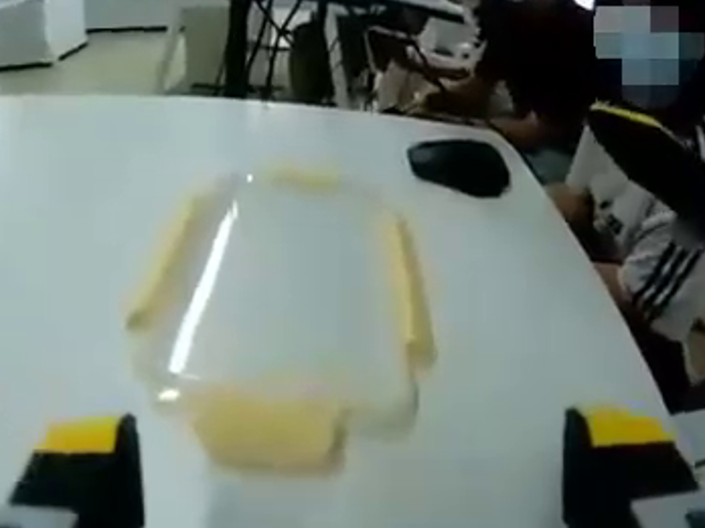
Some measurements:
1. What's the distance to pixel (53,3) from the camera position?
It's roughly 254.6 cm from the lens.
2. What's the distance to pixel (217,21) from the camera position?
It's roughly 209.4 cm from the lens.
3. What's the distance to pixel (118,344) from the camera position?
It's roughly 19.7 cm from the lens.
4. What's the distance to pixel (434,221) from the camera position?
It's roughly 32.3 cm from the lens.
5. What's the distance to pixel (19,126) from the camera position?
It's roughly 36.1 cm from the lens.
6. What's the distance to pixel (49,160) from the camera position?
It's roughly 31.6 cm from the lens.
